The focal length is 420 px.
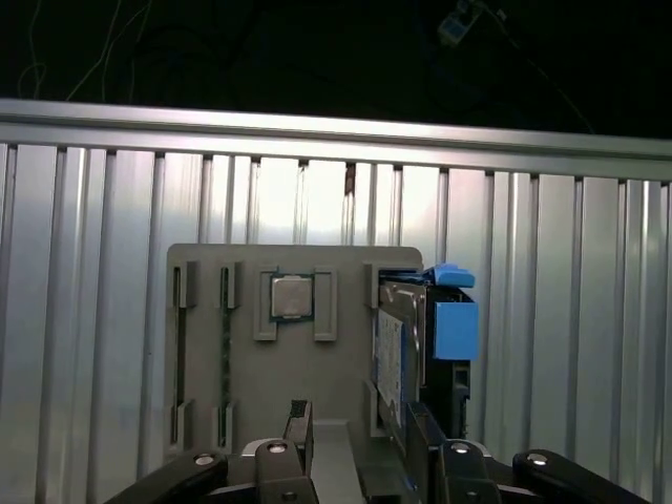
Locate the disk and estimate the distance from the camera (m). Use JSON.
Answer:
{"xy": [415, 347], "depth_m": 0.202}

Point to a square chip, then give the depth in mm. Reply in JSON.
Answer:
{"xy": [292, 297], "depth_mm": 329}

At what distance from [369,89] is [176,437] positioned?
107.7 cm

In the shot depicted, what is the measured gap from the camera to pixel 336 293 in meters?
0.33

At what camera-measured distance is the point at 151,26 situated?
116.5 cm

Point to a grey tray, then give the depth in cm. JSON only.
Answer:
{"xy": [210, 263], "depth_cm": 33.4}

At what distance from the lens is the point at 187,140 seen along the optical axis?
346 millimetres

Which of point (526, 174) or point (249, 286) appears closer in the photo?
point (249, 286)

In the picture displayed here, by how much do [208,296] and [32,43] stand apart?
1.28 m

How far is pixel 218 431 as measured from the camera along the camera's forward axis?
31.5cm

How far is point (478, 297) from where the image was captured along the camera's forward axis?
35.4cm

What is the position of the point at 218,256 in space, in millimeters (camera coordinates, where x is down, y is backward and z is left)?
(-1, -335, 94)

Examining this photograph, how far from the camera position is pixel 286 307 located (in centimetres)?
32.7

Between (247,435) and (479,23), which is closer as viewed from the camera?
(247,435)

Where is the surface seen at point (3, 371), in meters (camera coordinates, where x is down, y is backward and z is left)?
(0.092, -0.331, 0.268)

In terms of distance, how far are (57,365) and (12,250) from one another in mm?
101

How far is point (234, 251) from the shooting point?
336 millimetres

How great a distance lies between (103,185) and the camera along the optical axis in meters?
0.34

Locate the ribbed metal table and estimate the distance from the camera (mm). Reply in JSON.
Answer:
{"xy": [95, 316], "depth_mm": 337}

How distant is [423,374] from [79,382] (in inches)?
11.51

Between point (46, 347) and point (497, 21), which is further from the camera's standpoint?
point (497, 21)
